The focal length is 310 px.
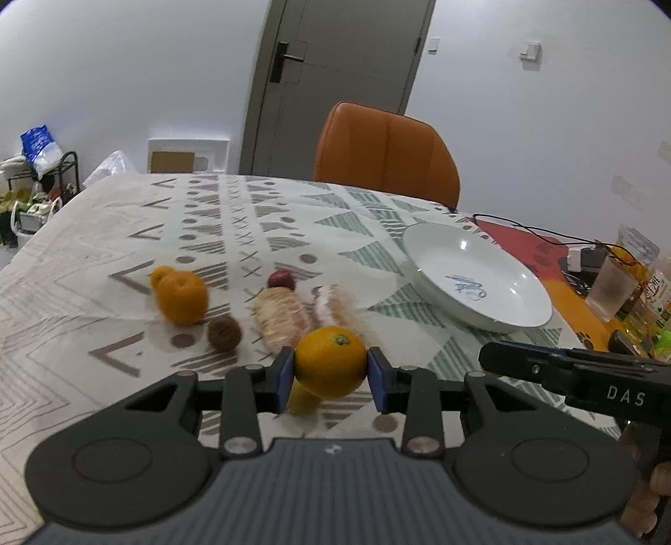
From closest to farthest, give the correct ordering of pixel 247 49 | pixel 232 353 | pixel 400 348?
pixel 232 353 → pixel 400 348 → pixel 247 49

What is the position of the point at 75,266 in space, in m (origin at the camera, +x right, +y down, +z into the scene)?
(-0.247, -0.012, 0.224)

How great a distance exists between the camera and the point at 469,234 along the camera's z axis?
0.41 meters

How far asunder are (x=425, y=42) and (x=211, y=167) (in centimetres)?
142.5

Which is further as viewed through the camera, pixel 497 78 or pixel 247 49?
pixel 247 49

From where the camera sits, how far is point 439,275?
0.36m

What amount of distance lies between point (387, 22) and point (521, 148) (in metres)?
1.08

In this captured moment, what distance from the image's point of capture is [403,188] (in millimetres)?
874

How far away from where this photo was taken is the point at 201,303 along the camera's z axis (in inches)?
8.34

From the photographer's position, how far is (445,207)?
0.61 meters

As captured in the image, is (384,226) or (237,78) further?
(237,78)

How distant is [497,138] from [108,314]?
1314 millimetres

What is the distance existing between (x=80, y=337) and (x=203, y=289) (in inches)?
4.24

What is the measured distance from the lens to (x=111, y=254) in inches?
10.03

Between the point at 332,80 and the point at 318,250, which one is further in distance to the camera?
the point at 332,80

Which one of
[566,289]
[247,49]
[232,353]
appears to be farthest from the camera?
[247,49]

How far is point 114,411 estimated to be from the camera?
0.06 metres

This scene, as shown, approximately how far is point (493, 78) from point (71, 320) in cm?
147.5

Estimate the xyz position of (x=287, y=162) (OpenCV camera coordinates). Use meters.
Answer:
(-0.254, -0.657, 1.647)

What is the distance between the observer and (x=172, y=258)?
270mm

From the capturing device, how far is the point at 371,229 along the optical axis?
424mm

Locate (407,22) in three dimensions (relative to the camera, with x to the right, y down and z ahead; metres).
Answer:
(0.428, -1.466, 1.283)

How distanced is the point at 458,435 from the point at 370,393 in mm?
72
